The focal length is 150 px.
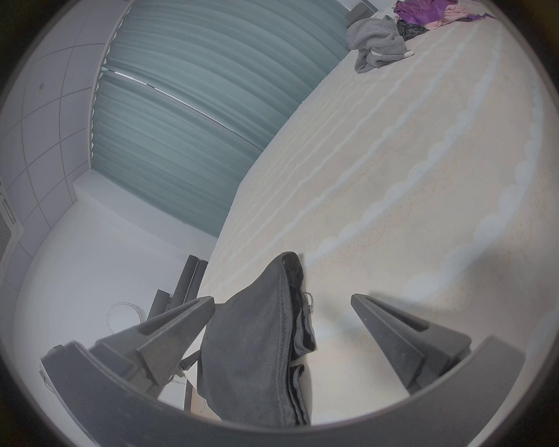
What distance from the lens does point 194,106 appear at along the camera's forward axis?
113.3 centimetres

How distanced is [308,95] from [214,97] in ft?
2.88

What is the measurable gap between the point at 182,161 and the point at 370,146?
1.98 m

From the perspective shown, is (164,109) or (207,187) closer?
(164,109)

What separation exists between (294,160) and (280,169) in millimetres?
73

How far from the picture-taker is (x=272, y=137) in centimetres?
141.1

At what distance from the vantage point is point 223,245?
2.077 feet

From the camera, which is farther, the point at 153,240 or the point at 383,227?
the point at 153,240

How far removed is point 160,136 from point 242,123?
1.00 meters

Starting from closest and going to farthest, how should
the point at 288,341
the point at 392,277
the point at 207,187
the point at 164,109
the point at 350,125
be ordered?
the point at 392,277
the point at 288,341
the point at 350,125
the point at 164,109
the point at 207,187

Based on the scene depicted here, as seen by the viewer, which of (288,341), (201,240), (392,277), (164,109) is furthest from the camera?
(201,240)

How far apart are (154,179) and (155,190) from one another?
0.19 m

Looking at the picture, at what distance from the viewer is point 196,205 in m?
2.01

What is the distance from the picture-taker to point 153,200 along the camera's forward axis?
189.7 centimetres

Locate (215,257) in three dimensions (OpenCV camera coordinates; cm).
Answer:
(-30.6, 16.1, 68.1)

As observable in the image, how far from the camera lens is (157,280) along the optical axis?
177.2 centimetres

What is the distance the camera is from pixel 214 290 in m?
0.43

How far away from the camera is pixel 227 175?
1697mm

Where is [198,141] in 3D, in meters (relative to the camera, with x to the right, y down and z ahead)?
(-0.873, -0.895, 1.391)

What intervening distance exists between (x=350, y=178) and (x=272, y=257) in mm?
162

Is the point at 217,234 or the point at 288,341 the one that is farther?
the point at 217,234

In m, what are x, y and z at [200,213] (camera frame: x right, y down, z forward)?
(-1.172, -0.157, 2.106)

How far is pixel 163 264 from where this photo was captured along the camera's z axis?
6.447ft
